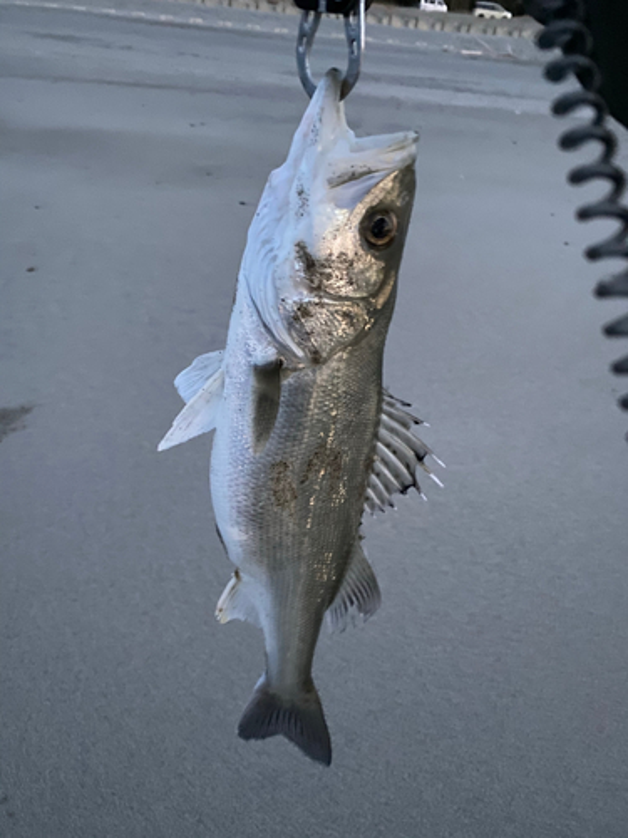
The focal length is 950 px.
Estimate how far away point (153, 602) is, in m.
0.707
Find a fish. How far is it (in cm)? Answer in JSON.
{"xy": [310, 406], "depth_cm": 48.3}
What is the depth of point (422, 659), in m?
0.697
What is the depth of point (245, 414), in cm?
48.9
